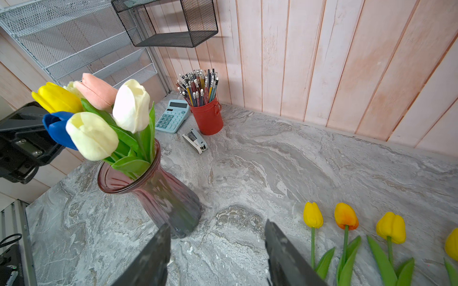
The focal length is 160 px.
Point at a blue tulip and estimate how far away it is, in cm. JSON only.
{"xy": [54, 120], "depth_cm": 16.3}
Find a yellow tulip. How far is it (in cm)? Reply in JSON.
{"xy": [390, 224], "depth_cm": 26.6}
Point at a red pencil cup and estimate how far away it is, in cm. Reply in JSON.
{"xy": [207, 113], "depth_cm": 50.7}
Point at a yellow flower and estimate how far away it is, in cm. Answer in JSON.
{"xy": [312, 213], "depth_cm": 30.5}
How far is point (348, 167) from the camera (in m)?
0.377
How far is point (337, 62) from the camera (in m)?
0.378
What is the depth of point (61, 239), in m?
0.437
